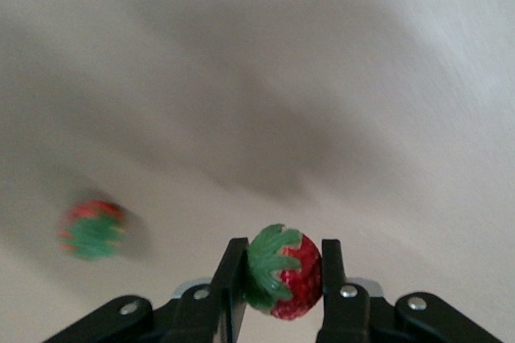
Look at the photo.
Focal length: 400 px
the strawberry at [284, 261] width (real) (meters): 0.025
